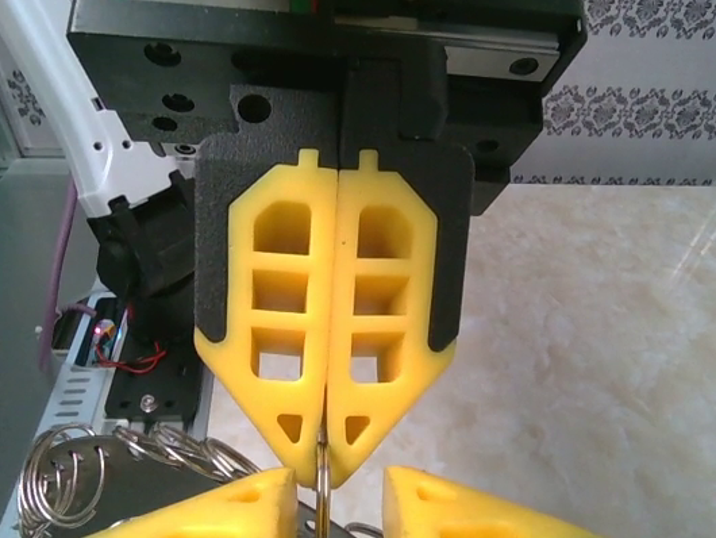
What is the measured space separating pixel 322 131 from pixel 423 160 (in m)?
0.020

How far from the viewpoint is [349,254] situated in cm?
10.2

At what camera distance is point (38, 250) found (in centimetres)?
53.7

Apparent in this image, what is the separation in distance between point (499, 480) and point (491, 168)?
314mm

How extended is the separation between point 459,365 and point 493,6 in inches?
15.48

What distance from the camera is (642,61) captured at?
27.18 inches

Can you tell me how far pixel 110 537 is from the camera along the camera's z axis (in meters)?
0.065

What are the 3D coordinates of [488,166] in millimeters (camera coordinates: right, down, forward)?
(36, -28, 149)

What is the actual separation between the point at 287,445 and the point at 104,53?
8.4 cm

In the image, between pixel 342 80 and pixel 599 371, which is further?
pixel 599 371

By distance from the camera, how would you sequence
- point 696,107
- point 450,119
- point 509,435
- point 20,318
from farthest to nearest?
point 696,107
point 20,318
point 509,435
point 450,119

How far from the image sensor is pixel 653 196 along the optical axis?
710mm

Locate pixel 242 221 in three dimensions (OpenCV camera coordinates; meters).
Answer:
(-0.022, -0.009, 0.100)

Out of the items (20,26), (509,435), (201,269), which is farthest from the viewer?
(509,435)

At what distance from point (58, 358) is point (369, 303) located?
0.424m

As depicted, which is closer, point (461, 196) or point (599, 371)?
point (461, 196)

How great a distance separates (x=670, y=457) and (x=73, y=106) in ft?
1.665

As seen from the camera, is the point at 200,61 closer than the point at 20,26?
Yes

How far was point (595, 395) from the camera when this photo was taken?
46.0 centimetres

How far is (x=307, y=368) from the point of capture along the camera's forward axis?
10.2 cm

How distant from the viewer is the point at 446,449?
410 mm

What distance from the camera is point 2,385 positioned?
1.361 feet

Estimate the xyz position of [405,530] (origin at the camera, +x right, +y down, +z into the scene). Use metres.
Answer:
(0.006, 0.034, 0.068)
